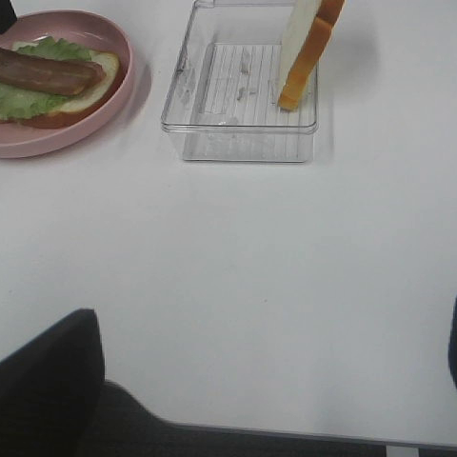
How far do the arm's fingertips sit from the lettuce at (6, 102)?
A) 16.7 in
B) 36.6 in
A
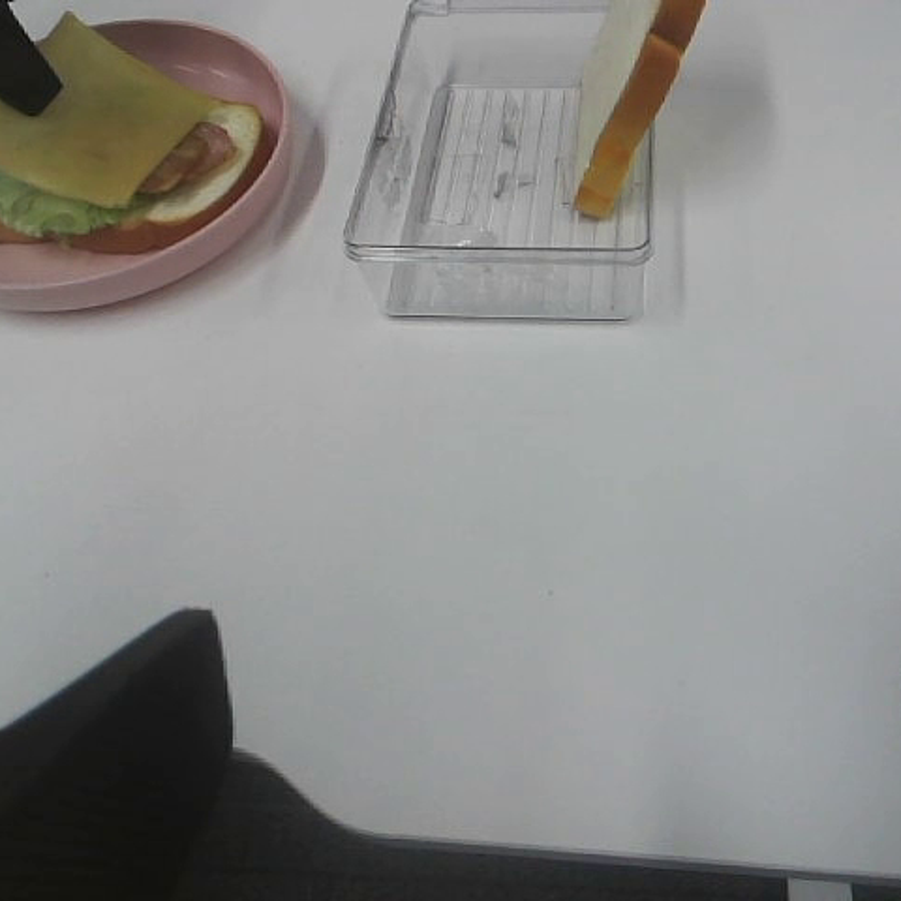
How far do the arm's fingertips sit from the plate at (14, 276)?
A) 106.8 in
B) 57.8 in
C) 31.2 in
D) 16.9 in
D
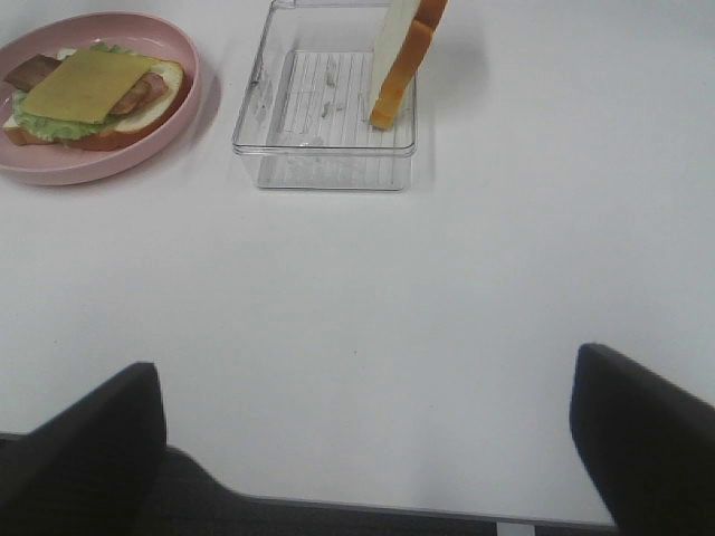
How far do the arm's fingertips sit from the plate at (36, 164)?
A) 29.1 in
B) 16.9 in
B
